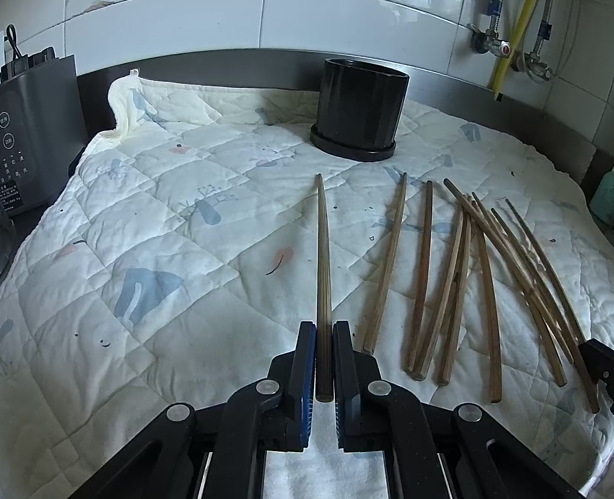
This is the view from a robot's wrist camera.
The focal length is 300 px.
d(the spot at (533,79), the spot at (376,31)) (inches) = 14.0
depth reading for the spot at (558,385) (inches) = 5.1
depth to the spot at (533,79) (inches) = 15.5
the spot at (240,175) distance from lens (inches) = 11.2
